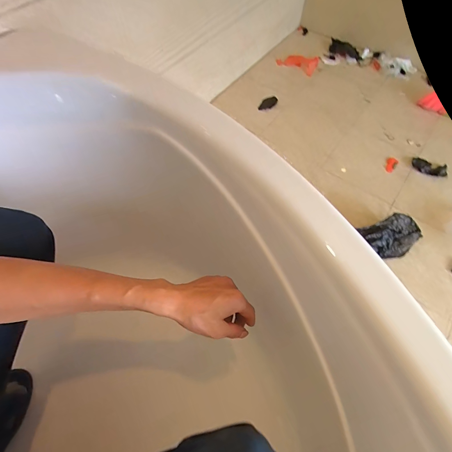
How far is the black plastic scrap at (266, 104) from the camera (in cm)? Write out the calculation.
Opposite edges: (258, 106), (278, 101)
Physical size ≈ 9.4 cm
Size in pixels = √((278 - 258)² + (106 - 101)²) = 21 px
Focal length ≈ 270 px
Depth = focal length · physical size / size in pixels = 270 · 9.4 / 21 = 120.9 cm
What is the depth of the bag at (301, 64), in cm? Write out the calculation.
Opposite edges: (276, 59), (313, 72)
Physical size ≈ 20.1 cm
Size in pixels = √((313 - 276)² + (72 - 59)²) = 39 px
Depth = focal length · physical size / size in pixels = 270 · 20.1 / 39 = 139.2 cm
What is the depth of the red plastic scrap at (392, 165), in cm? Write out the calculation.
Opposite edges: (391, 157), (391, 172)
Physical size ≈ 6.2 cm
Size in pixels = 172 - 157 = 15 px
Depth = focal length · physical size / size in pixels = 270 · 6.2 / 15 = 111.6 cm
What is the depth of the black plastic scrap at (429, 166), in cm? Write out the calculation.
Opposite edges: (411, 163), (447, 172)
Physical size ≈ 15.0 cm
Size in pixels = √((447 - 411)² + (172 - 163)²) = 37 px
Depth = focal length · physical size / size in pixels = 270 · 15.0 / 37 = 109.5 cm
